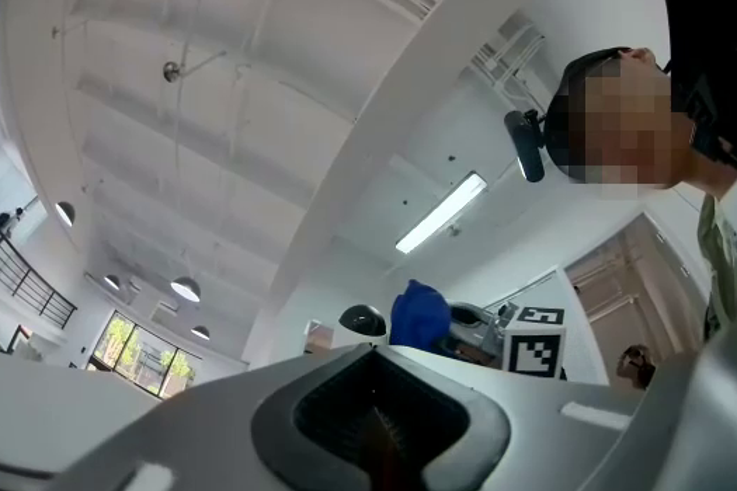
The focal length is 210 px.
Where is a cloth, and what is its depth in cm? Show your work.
Location: (420, 313)
Opposite edges: (392, 310), (451, 320)
Apparent size = sqrt((451 - 392)**2 + (320 - 310)**2) = 60 px
Real size ~ 7.9 cm
Depth = focal length * real size / apparent size = 210 * 7.9 / 60 = 27.6 cm
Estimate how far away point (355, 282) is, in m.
3.511
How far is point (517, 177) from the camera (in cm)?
218.8
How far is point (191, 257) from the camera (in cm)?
359.8
